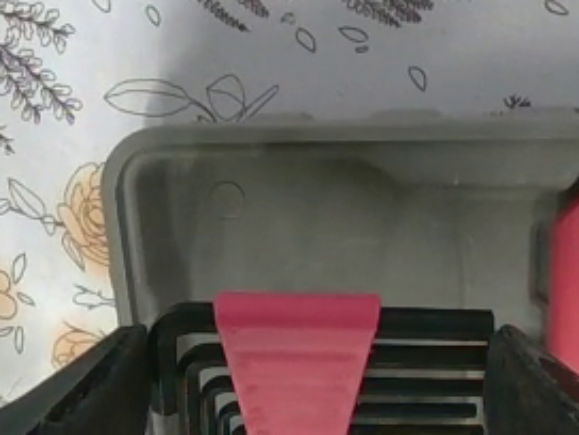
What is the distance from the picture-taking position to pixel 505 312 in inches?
6.73

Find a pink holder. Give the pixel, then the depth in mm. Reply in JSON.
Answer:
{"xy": [296, 374], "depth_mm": 143}

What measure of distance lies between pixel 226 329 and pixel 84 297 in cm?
7.9

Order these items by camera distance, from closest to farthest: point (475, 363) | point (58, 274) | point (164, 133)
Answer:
point (475, 363)
point (164, 133)
point (58, 274)

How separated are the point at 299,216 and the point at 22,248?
0.251ft

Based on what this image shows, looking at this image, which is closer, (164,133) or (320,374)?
(320,374)

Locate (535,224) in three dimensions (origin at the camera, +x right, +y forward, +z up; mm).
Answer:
(49, 164, -2)

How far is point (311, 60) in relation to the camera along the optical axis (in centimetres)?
17.6

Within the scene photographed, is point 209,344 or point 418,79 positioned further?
point 418,79

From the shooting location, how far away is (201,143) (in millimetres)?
162

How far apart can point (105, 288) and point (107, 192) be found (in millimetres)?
42

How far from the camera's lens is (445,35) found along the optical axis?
0.549ft

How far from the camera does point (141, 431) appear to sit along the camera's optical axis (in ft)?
0.312

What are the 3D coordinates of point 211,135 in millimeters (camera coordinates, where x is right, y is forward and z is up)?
(-15, 161, 16)

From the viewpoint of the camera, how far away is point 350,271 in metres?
0.175

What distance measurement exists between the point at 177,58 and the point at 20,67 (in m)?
0.039

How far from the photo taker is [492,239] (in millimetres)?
168

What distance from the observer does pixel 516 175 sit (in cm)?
15.1
